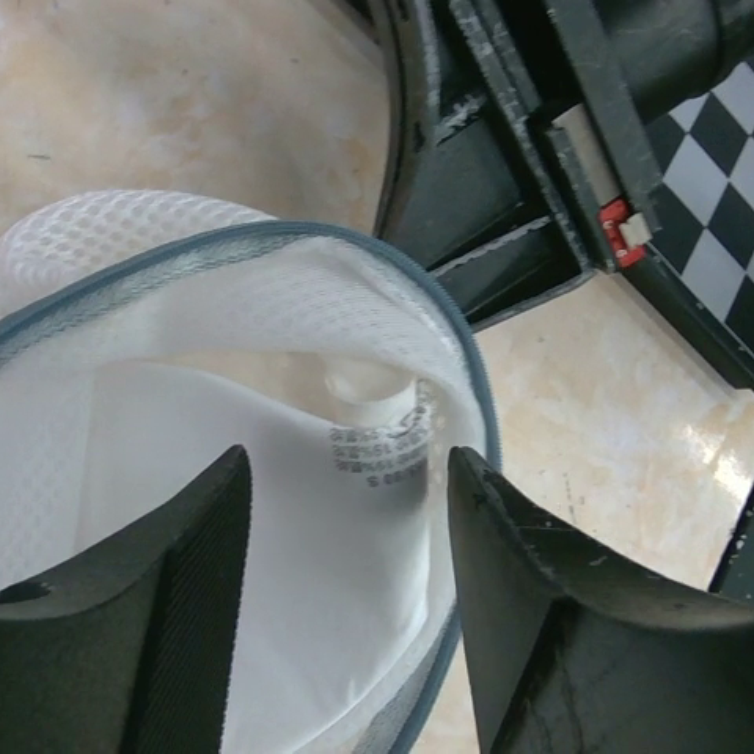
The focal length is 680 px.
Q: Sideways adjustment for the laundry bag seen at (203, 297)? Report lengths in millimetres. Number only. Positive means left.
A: +35
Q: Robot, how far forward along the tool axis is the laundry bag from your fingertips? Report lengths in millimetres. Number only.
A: 36
